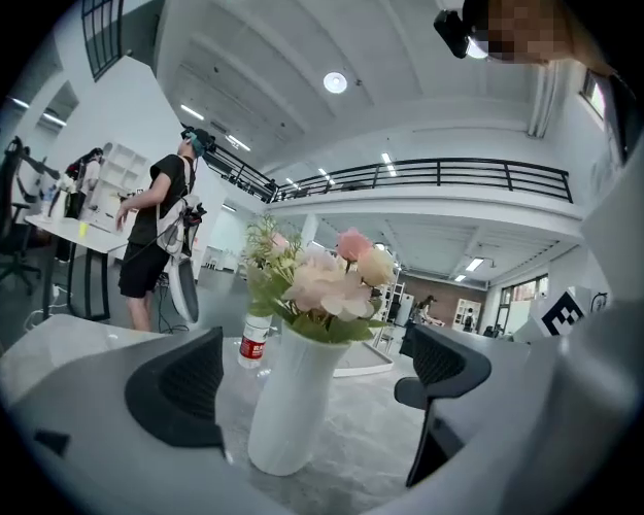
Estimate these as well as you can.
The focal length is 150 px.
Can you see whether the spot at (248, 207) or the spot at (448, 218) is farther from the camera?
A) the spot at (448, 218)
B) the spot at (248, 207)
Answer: B)
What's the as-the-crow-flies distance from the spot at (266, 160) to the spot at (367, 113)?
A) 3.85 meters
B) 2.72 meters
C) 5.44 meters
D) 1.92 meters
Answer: C)
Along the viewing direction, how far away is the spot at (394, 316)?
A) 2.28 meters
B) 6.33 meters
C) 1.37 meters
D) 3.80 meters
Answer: B)
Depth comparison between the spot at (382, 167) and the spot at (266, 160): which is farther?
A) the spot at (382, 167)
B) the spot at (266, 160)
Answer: B)
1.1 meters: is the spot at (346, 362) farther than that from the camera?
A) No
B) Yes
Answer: A)
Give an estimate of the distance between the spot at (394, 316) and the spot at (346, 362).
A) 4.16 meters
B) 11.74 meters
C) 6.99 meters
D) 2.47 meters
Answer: C)
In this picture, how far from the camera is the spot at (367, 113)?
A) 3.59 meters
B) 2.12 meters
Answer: A)
